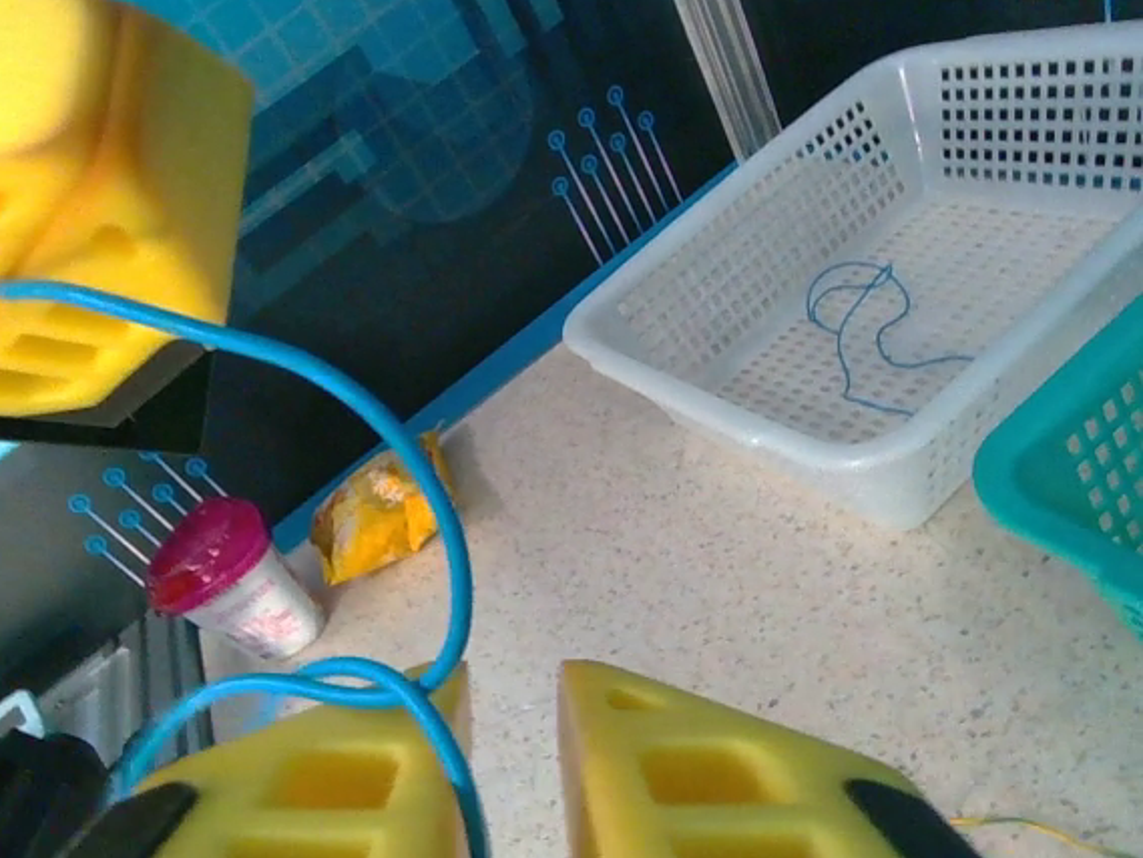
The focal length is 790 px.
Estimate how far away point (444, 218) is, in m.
0.721
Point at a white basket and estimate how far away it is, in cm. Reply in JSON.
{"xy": [975, 163], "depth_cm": 55.7}
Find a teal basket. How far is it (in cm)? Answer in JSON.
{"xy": [1059, 469], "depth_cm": 29.5}
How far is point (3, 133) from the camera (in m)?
0.061
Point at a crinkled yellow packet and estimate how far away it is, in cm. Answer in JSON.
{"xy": [376, 519], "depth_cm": 57.9}
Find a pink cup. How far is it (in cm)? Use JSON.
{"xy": [215, 575], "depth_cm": 51.7}
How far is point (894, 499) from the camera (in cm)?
36.7
